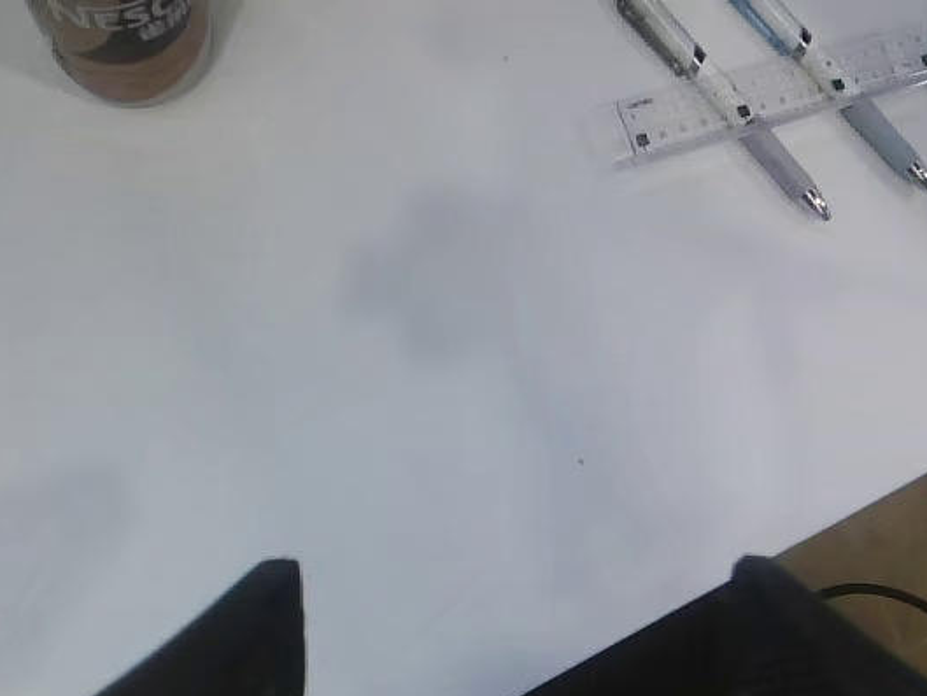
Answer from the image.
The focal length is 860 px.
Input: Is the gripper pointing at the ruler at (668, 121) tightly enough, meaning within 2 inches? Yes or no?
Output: No.
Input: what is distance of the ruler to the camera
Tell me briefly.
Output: Maybe 14.6 inches.
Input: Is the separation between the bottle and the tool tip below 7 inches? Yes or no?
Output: No.
